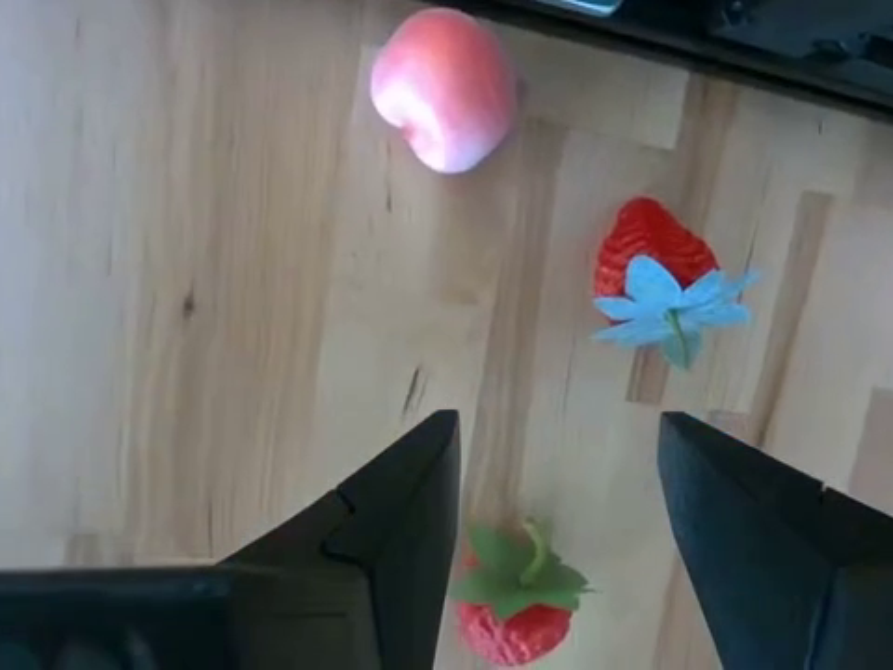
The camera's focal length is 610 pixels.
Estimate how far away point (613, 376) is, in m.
0.180
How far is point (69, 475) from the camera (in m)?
0.154
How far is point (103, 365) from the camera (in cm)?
15.1
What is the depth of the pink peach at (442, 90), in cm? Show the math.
Physical span ~ 2.9 cm
Endpoints: (400, 129), (498, 41)
Span in pixels = sqrt((498 - 400)**2 + (129 - 41)**2) = 132 px
Depth = focal length * physical span / span in pixels = 610 * 2.9 / 132 = 13.4 cm
